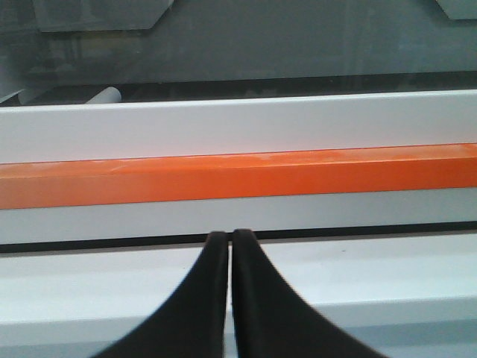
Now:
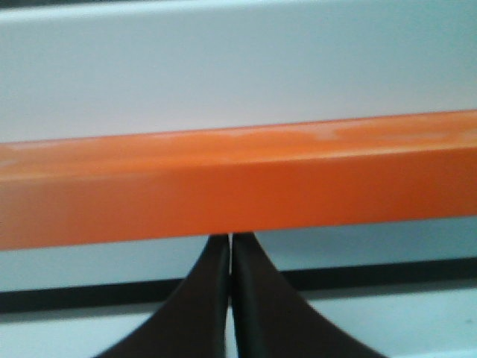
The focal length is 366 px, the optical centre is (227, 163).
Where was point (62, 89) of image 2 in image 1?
[151, 136]
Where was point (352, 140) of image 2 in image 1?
[276, 161]
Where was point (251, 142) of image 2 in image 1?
[234, 161]
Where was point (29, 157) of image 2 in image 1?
[136, 165]
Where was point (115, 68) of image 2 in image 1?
[175, 128]
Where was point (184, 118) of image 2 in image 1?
[204, 150]
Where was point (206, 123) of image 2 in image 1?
[214, 153]
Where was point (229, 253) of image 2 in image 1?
on the gripper
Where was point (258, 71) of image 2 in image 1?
[237, 131]
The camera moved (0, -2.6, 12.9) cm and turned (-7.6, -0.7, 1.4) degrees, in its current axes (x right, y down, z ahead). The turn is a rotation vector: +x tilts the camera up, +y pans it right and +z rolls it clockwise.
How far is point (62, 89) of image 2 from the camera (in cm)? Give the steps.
Match in image 1: (151, 136)
Lens distortion: small
Corrected for the turn = (151, 136) rotated by (7.6, 0.7, -1.4) degrees = (153, 88)
Disparity in x = 153 - 62 = 91 px
Pixels from centre = 153 - 227 = -74 px
Depth = (focal length · move right - pixels from centre · move ahead) / disparity = (366 · 0 - (-74) · 12.9) / 91 = (0 - (-954.6)) / 91 = 954.6 / 91 = 10.5 cm
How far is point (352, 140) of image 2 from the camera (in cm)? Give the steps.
Match in image 1: (276, 161)
Lens distortion: small
Corrected for the turn = (276, 161) rotated by (7.6, 0.7, -1.4) degrees = (280, 111)
Disparity in x = 280 - 352 = -72 px
Pixels from centre = 280 - 227 = 53 px
Depth = (focal length · move right - pixels from centre · move ahead) / disparity = (366 · 0 - 53 · 12.9) / (-72) = (0 - 683.7) / (-72) = -683.7 / (-72) = 9.5 cm
